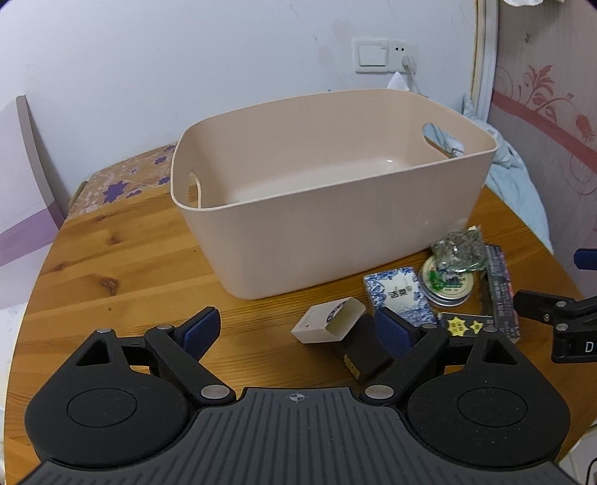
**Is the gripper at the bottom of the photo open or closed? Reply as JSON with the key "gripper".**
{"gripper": "open"}

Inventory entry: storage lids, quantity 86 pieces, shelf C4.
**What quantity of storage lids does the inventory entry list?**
The entry lists 86 pieces.

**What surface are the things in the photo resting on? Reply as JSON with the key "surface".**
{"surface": "wooden table"}

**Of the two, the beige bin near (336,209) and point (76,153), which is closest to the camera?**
The beige bin near (336,209).

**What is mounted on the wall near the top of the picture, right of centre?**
A light switch and power socket

